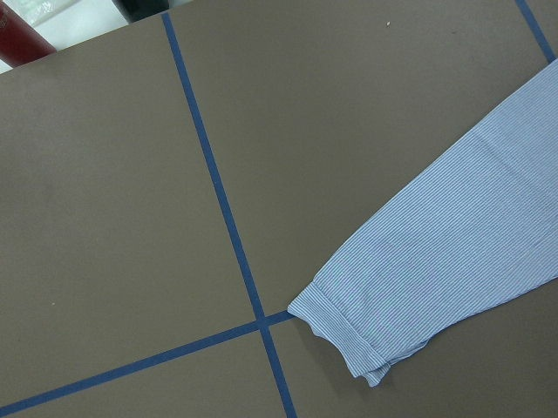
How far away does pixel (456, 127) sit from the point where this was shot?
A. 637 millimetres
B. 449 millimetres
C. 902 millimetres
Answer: B
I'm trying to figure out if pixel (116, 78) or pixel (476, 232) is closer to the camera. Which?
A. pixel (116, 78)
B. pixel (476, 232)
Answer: B
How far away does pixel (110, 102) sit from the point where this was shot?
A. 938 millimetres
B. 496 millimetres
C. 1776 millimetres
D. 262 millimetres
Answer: B
